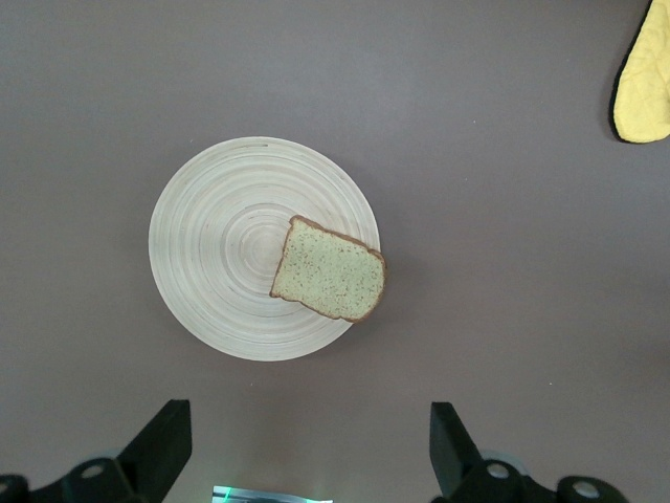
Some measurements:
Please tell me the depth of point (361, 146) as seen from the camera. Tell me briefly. The camera is 21.2 inches from point (361, 146).
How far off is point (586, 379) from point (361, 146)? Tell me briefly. 19.5 inches
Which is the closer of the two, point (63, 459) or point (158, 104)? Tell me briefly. Pretty sure it's point (158, 104).
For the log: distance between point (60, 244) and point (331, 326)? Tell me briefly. Best guess: 15.5 inches.
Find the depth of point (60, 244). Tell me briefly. Approximately 22.0 inches.
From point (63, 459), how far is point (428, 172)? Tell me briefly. Approximately 28.1 inches.
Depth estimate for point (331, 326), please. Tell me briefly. Depth: 22.0 inches.
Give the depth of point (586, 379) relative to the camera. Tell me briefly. About 24.5 inches from the camera.
